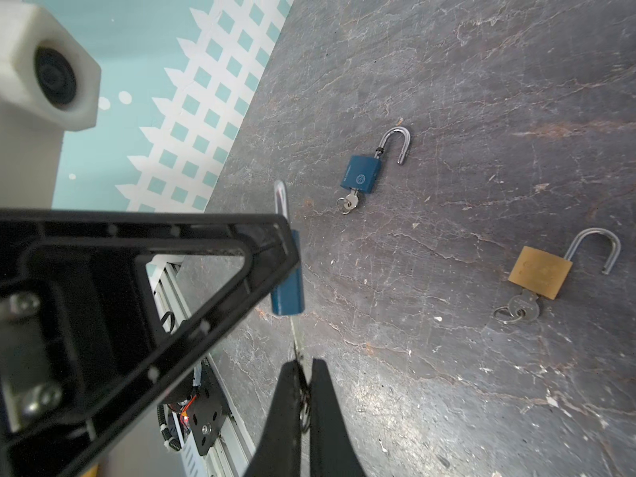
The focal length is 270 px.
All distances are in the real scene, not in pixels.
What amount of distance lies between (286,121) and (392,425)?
1.331 ft

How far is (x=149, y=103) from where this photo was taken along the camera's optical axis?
20.20 inches

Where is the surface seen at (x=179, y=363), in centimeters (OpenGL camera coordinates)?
(-3.7, -3.1, -7.0)

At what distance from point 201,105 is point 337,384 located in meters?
0.584

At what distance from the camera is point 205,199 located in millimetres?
645

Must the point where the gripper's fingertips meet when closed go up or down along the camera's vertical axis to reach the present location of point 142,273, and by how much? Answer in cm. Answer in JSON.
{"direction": "up", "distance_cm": 3.5}

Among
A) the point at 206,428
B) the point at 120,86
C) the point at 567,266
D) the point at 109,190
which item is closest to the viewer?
the point at 567,266

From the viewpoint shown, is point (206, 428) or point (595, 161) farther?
point (206, 428)

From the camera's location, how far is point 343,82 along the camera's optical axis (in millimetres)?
367

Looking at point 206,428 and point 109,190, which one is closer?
point 206,428

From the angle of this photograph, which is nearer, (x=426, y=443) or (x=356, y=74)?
(x=426, y=443)

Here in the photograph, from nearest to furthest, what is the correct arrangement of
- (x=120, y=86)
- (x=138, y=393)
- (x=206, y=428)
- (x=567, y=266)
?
(x=138, y=393) → (x=567, y=266) → (x=206, y=428) → (x=120, y=86)

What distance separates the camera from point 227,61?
1.891 feet

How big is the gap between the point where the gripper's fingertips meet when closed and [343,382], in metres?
0.178

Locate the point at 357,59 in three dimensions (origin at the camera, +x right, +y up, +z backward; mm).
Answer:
(54, 229, -358)

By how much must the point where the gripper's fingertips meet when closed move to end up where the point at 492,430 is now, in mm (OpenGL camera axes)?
(116, -66, -83)

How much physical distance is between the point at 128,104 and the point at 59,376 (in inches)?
23.27

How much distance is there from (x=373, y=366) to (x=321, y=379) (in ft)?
0.578

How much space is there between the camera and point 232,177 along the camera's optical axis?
520mm

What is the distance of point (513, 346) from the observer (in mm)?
182

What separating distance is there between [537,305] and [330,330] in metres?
0.168

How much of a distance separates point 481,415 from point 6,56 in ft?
0.917

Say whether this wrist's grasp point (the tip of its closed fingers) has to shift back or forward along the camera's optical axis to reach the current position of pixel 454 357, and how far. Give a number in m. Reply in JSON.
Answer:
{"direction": "forward", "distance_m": 0.106}

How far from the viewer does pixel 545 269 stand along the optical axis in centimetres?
17.3

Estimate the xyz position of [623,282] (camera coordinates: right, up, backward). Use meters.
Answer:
(0.170, -0.023, -0.159)

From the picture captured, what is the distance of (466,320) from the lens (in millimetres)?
203

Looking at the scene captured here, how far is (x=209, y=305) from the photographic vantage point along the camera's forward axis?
74 mm
